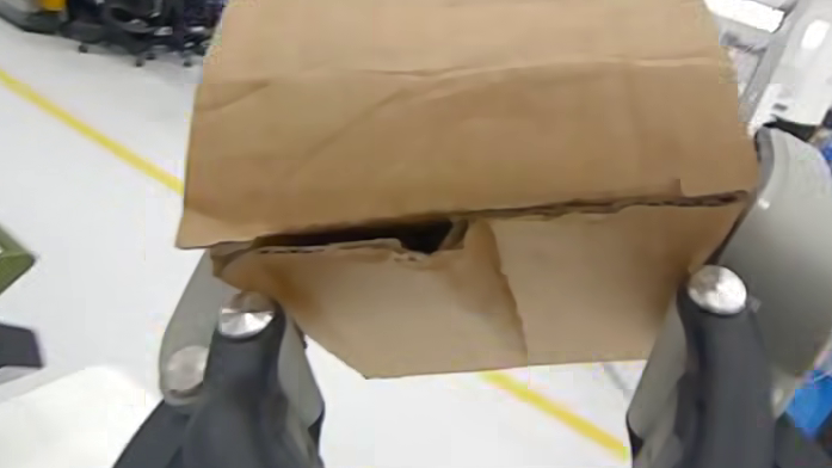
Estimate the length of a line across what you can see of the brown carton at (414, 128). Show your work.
Actual size: about 8.0 cm
Endpoints: (190, 145), (737, 106)
Size in pixels = sqrt((737 - 190)^2 + (145 - 106)^2) = 548 px
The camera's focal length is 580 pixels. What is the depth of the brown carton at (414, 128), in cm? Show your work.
Depth = focal length * actual size / size in pixels = 580 * 8.0 / 548 = 8.5 cm
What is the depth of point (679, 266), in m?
0.093
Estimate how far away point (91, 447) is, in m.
0.610
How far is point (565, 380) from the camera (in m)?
2.372
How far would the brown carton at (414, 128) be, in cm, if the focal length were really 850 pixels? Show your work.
Depth = focal length * actual size / size in pixels = 850 * 8.0 / 548 = 12.4 cm
